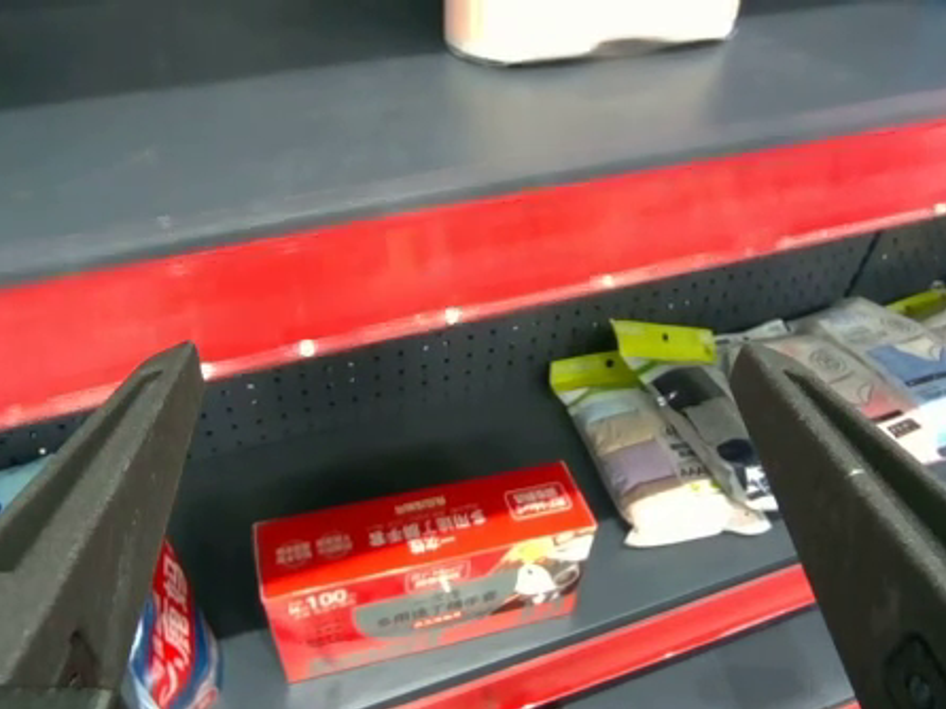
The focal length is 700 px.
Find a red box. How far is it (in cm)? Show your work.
Location: (421, 563)
Edges: (262, 605), (593, 538)
Span in the image = √((593 - 262)² + (605 - 538)²) = 338 px
True span ≈ 23.6 cm
Distance = focal length × true span / span in the image = 700 × 23.6 / 338 = 48.9 cm
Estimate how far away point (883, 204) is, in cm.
29.0
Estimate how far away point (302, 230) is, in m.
0.224
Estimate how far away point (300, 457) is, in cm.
70.6
